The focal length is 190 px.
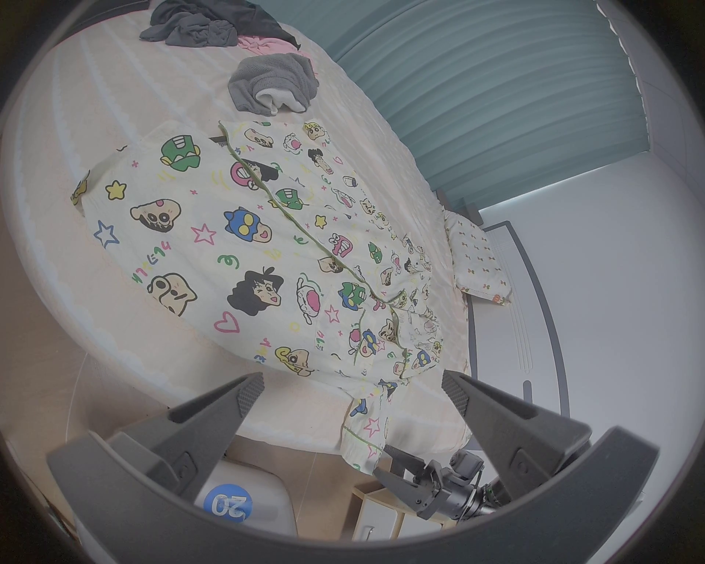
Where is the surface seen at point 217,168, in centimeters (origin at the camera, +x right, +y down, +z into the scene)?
(-15.5, -13.2, 17.2)

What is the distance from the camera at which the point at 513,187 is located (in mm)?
1238

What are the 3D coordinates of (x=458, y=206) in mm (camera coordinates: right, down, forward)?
(1017, -721, 1600)

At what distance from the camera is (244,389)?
0.239ft

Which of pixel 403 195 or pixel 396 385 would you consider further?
pixel 403 195

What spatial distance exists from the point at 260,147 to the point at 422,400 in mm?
587

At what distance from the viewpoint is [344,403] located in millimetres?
234

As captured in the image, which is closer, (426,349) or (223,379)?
(223,379)

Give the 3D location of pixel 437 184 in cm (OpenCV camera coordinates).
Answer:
(76.4, -87.1, 149.9)

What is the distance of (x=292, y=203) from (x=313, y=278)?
11.0cm

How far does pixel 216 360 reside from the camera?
144 millimetres

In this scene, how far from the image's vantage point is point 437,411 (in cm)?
43.3

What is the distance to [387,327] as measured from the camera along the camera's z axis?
0.336 meters

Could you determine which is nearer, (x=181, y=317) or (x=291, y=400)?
(x=181, y=317)

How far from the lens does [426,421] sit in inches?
14.99

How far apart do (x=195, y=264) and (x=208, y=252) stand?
0.018 metres

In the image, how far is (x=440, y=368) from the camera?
1.642ft

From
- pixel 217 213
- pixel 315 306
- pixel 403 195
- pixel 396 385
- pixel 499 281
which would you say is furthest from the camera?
pixel 499 281

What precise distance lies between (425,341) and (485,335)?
717mm

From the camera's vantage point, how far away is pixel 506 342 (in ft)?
2.558

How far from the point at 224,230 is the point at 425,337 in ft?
1.513

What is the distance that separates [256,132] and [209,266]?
0.228 meters

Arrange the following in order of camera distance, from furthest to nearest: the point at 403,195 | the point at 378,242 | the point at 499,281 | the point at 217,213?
1. the point at 499,281
2. the point at 403,195
3. the point at 378,242
4. the point at 217,213
